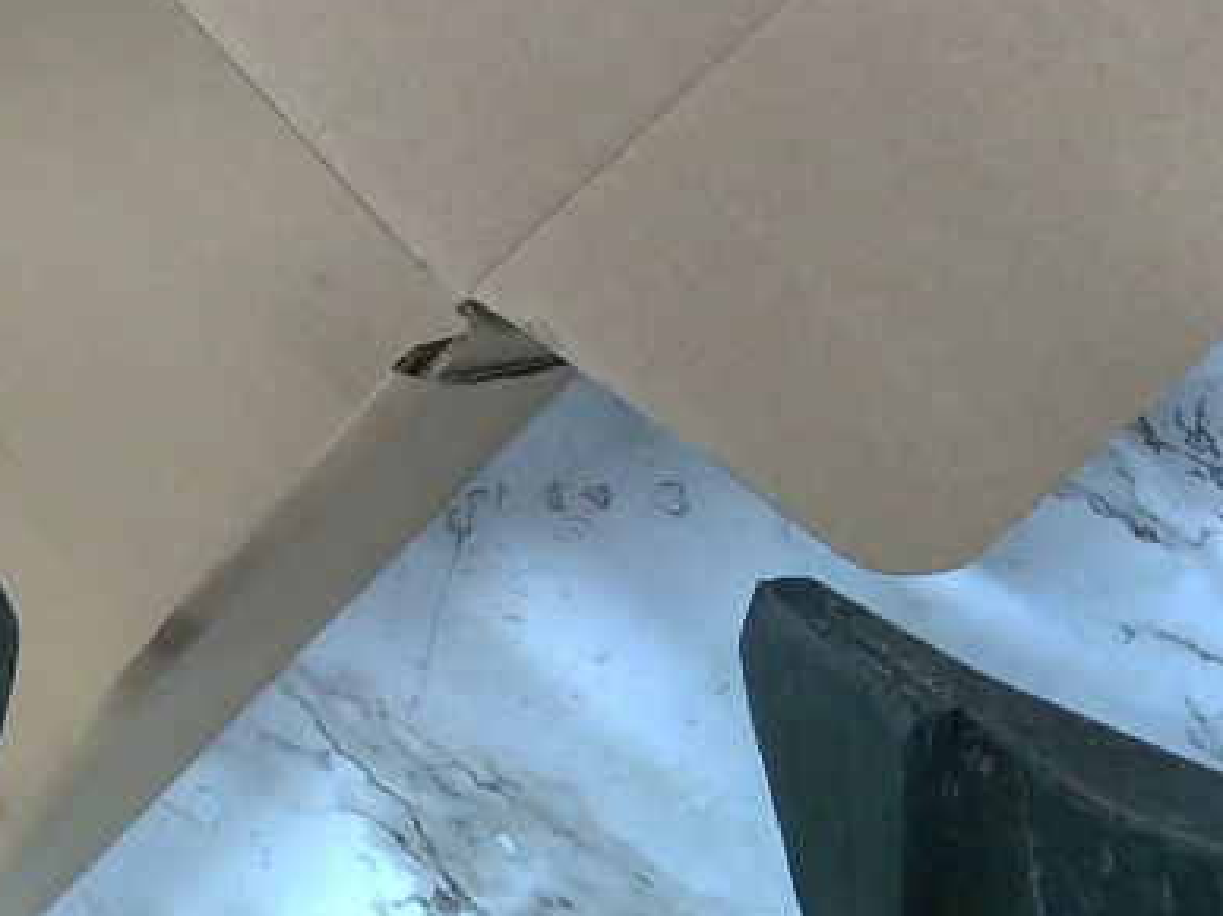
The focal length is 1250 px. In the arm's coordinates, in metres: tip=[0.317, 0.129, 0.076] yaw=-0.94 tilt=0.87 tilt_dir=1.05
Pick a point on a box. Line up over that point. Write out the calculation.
Box: pixel (23, 96)
Spot straight below the gripper: (550, 521)
Offset right in the picture ≈ -0.106 m
Offset up in the picture ≈ 0.076 m
Picture right, in the arm's axes = (cos(yaw), sin(yaw)) = (cos(-0.94), sin(-0.94)) = (0.590, -0.808)
Picture up, in the arm's axes = (-sin(yaw), cos(yaw)) = (0.808, 0.590)
Move = offset right · picture right + offset up · picture up = -0.106 · (0.590, -0.808) + 0.076 · (0.808, 0.590) = (-0.001, 0.130) m
Target = tip + move = (0.317, 0.129) + (-0.001, 0.130) = (0.316, 0.259) m
Distance to move = √((-0.001)² + 0.130²) = 0.130 m
Lined up before moving (within 0.02 m)? 0.130 ≥ 0.02, so no
